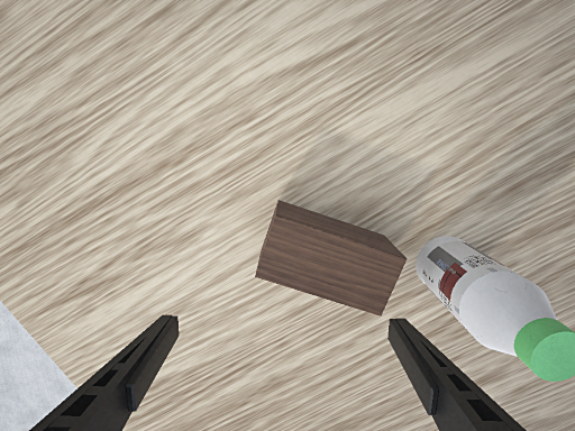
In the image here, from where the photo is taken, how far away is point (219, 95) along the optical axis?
0.260 meters

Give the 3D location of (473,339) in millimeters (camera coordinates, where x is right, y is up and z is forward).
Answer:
(180, -120, 313)

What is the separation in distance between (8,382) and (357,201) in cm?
168.4

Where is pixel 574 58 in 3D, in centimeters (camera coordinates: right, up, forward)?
(22.4, 12.3, 25.3)

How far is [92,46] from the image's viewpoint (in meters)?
0.251

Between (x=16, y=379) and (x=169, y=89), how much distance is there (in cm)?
160.7

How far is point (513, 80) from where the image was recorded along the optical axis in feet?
0.842

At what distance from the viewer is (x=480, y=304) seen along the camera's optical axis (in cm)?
20.2

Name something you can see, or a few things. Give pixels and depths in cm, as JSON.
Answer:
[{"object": "block", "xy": [329, 258], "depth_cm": 23.1}, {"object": "bottle", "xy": [498, 306], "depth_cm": 19.4}]

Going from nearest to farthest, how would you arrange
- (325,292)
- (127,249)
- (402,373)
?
(325,292) < (127,249) < (402,373)

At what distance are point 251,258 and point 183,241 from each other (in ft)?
0.203

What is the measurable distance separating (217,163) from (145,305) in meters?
0.152

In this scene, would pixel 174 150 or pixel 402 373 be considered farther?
pixel 402 373

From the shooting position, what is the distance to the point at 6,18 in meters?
0.246

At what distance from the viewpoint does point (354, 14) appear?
9.67 inches

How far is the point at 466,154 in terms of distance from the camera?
27.1 cm

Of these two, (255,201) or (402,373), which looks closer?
(255,201)

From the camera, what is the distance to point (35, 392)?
1.297m
